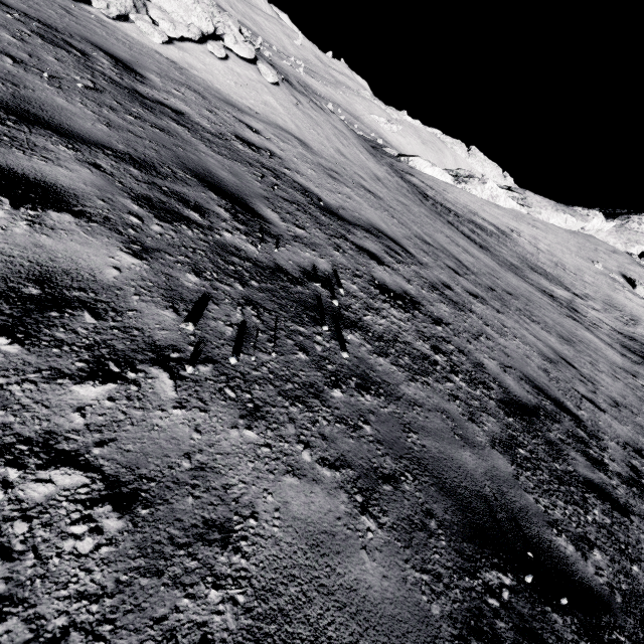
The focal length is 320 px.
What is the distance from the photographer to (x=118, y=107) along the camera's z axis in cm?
387

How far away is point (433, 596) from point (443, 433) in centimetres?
126

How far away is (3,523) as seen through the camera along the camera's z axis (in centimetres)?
90

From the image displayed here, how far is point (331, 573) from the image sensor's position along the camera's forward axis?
1.21 m

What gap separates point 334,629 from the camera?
1.07 metres

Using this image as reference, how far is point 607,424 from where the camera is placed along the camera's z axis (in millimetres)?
6086

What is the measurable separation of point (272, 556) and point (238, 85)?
1070cm

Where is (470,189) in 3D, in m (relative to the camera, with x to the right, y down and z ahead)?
(13.48, -12.01, 29.23)

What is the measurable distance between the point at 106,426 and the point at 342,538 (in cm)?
104

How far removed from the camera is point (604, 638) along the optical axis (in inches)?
70.2

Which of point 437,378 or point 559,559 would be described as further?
point 437,378

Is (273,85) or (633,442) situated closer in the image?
(633,442)

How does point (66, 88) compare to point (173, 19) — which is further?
point (173, 19)

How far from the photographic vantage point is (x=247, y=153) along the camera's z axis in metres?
5.62

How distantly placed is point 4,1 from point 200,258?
5.89 meters

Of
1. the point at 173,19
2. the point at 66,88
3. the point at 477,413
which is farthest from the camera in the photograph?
the point at 173,19

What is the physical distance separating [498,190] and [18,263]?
35.8 metres

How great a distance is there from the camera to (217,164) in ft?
14.0

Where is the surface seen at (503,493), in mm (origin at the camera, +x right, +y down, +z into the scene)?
(1317, 1244, 2334)

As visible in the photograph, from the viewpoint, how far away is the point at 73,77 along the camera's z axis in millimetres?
3801

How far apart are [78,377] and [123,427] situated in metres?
0.28

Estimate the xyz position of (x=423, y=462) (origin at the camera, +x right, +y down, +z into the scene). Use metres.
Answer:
(0.65, 0.90, 2.06)

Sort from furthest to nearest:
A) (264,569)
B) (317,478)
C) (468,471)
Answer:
(468,471) → (317,478) → (264,569)
